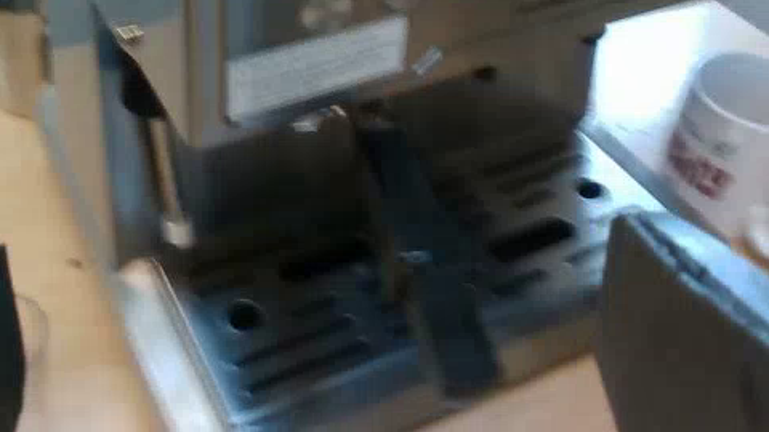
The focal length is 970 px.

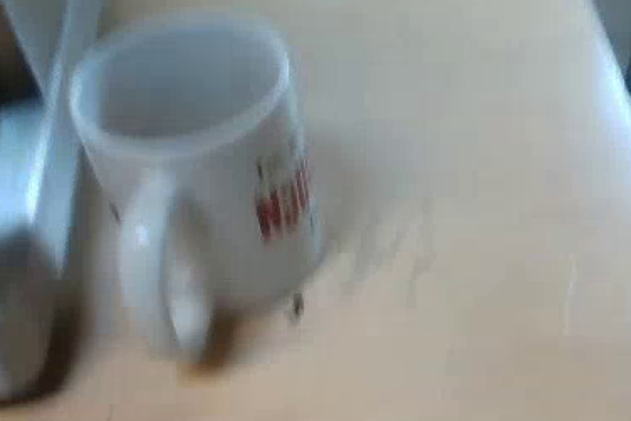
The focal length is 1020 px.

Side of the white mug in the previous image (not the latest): right.
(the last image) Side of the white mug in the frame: left.
